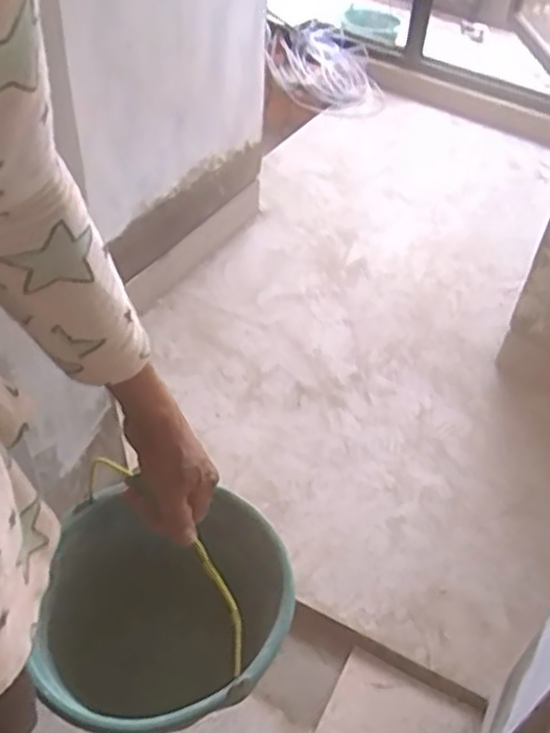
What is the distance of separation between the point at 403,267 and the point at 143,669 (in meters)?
1.20

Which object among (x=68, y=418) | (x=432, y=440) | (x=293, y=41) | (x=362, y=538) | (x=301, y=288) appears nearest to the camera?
(x=68, y=418)

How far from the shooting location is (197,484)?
0.62 metres

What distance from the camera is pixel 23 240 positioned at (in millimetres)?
435

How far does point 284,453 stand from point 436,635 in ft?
1.50

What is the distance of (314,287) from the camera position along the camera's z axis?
1809 mm

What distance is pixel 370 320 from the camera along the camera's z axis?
1764mm

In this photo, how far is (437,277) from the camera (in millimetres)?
1859

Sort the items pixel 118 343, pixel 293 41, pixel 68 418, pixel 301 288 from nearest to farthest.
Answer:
pixel 118 343
pixel 68 418
pixel 301 288
pixel 293 41

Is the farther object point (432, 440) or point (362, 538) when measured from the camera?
point (432, 440)

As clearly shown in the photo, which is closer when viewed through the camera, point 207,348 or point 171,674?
point 171,674

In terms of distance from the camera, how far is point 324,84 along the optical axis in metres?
2.42

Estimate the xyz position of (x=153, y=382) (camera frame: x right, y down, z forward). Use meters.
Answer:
(-0.091, 0.014, 0.556)

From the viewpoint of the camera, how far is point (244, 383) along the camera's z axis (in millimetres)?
1516

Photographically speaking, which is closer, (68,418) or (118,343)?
(118,343)

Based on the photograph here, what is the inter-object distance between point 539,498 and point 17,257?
1.13 m

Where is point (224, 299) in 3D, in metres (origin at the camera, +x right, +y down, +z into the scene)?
(-0.117, -0.157, 1.754)

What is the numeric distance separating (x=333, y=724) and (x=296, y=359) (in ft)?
2.57

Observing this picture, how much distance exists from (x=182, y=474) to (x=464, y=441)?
942 millimetres

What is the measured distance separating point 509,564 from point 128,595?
25.89 inches

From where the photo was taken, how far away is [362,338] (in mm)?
1672

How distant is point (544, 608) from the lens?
1143 millimetres

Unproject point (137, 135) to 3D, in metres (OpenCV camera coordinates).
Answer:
(-0.279, -0.472, 1.559)
